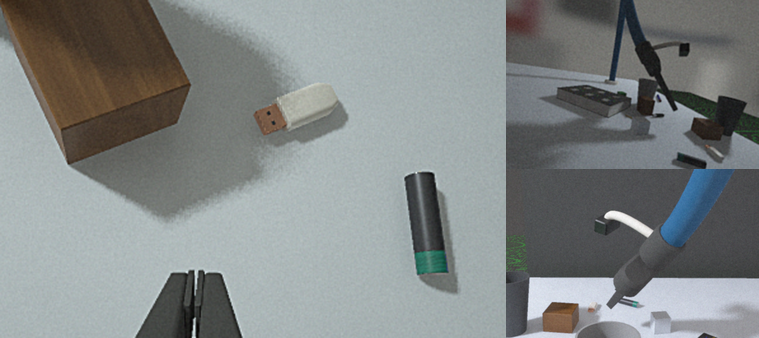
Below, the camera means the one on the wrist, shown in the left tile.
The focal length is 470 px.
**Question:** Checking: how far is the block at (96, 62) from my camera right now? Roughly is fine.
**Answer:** 7 in

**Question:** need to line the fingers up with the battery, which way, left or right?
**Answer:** right

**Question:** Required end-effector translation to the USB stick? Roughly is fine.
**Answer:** right: 2 in; up: 1 in; forward: 4 in

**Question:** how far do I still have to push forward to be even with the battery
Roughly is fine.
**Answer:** 3 in

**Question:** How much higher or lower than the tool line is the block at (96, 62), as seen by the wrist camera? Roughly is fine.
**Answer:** up: 2 in

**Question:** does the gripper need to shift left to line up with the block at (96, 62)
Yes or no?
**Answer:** yes

